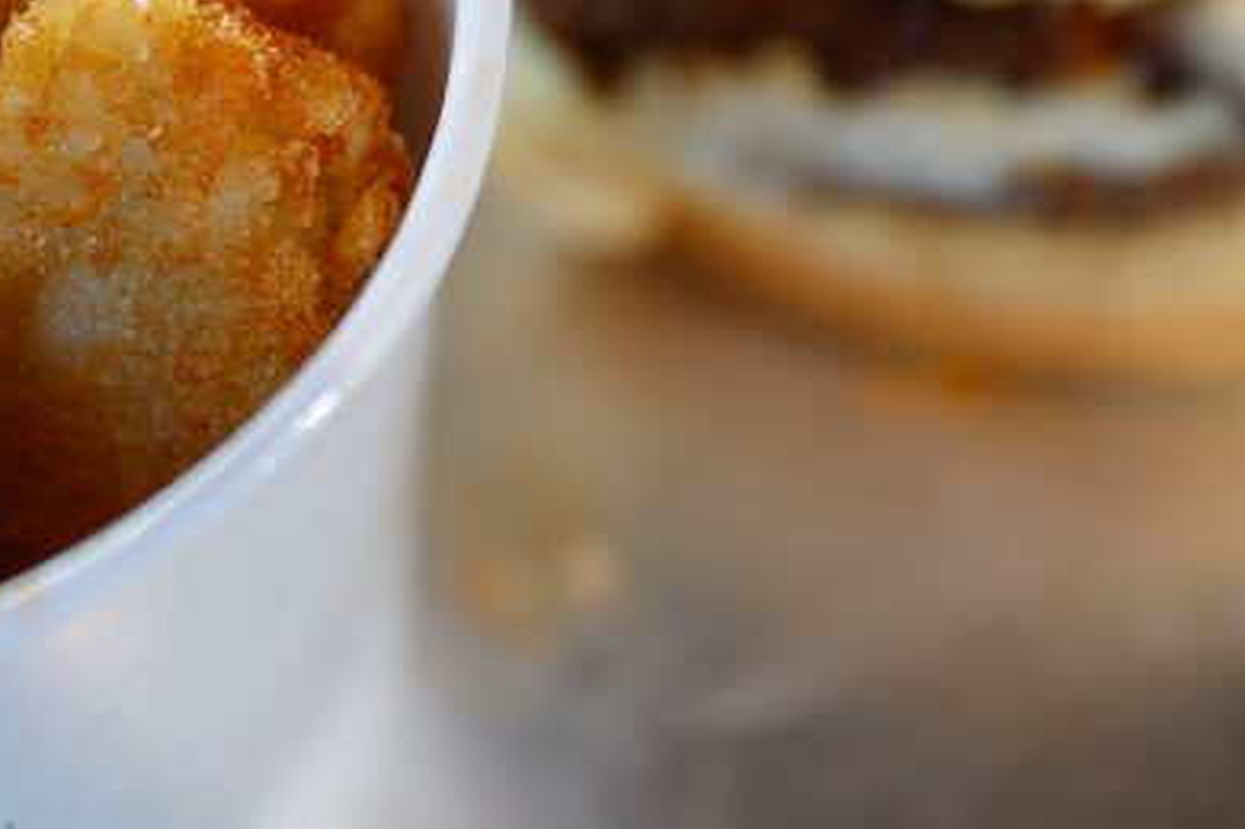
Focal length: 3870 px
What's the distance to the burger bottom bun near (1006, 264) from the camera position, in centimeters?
34.2cm.
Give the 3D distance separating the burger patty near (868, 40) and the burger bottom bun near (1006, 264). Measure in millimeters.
23mm.
